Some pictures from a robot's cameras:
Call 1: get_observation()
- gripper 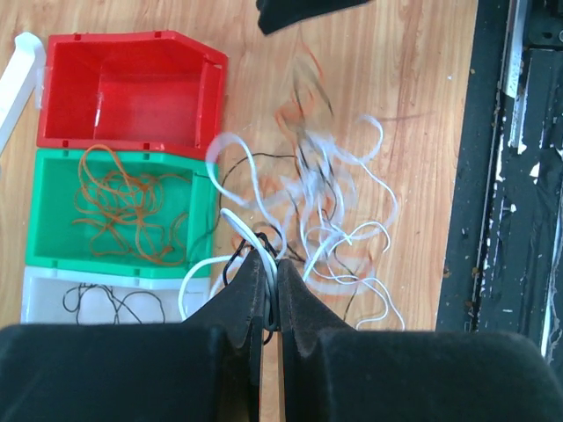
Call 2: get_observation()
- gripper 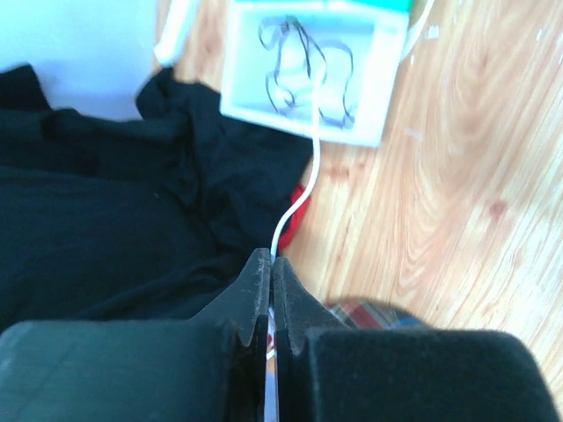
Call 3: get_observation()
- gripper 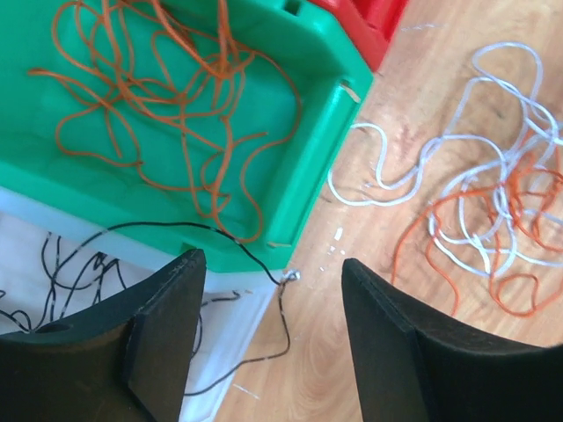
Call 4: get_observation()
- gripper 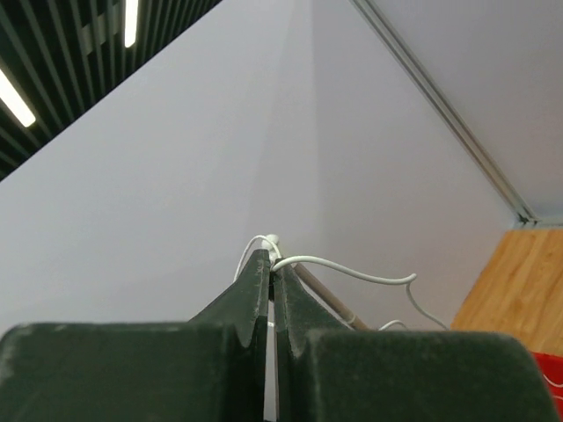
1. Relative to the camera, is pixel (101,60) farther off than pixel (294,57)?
yes
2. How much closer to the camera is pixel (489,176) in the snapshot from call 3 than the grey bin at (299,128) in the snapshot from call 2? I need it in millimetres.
114 millimetres
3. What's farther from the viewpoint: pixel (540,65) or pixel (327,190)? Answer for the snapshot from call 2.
pixel (327,190)
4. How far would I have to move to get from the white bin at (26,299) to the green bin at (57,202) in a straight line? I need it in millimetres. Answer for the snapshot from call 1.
about 103 millimetres
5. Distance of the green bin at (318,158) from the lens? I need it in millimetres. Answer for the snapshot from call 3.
about 205 millimetres
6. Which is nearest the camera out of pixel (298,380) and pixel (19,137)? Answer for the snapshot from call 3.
pixel (19,137)
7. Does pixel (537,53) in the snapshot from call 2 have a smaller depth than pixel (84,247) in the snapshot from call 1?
yes
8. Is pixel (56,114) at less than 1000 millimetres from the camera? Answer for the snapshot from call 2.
yes
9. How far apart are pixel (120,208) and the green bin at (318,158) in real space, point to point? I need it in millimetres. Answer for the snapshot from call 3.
about 103 millimetres
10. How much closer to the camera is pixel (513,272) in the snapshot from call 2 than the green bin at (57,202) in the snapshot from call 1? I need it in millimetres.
61 millimetres
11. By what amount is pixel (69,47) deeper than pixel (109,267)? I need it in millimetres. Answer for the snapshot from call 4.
about 2019 millimetres
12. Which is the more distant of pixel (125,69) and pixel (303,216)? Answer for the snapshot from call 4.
pixel (125,69)
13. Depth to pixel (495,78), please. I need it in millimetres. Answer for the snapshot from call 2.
about 327 millimetres
